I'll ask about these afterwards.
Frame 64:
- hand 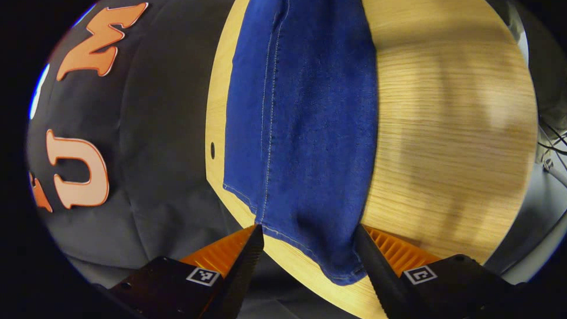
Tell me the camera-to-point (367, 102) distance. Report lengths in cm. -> 12.4 centimeters from the camera.
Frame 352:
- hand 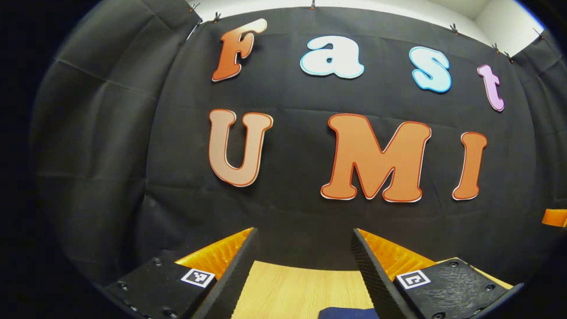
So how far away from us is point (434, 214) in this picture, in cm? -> It's about 33.6 centimeters away.
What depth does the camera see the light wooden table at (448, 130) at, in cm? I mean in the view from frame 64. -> Its depth is about 7.9 centimeters.
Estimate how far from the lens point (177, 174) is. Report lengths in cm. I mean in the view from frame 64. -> I'd estimate 71.8 centimeters.
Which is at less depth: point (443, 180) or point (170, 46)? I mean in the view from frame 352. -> Point (443, 180) sits closer.
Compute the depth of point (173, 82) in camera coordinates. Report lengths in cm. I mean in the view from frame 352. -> Its depth is about 57.9 centimeters.
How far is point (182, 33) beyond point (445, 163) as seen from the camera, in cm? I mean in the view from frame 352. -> Point (182, 33) is 24.6 centimeters farther back.
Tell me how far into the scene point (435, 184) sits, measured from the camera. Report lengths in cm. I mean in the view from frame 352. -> Maybe 33.7 centimeters.
